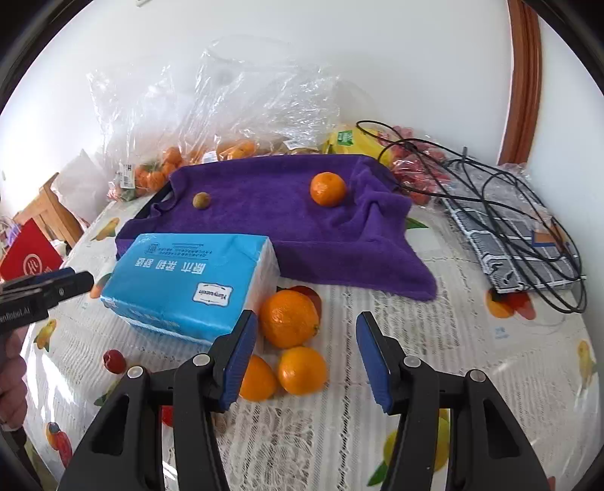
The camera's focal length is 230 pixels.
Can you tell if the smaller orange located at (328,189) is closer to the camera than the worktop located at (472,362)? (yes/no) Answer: No.
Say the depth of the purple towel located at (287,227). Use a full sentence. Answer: Relative to the camera, the purple towel located at (287,227) sits at a depth of 26.8 cm.
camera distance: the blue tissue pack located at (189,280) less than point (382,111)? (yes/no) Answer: Yes.
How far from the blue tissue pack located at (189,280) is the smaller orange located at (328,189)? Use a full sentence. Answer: The distance of the smaller orange located at (328,189) from the blue tissue pack located at (189,280) is about 18.7 cm.
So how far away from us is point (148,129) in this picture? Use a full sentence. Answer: From the lens, point (148,129) is about 33.6 cm away.
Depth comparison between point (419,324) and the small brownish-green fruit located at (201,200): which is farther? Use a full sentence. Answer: Comparing how far point (419,324) and the small brownish-green fruit located at (201,200) are from the camera, the farther is the small brownish-green fruit located at (201,200).
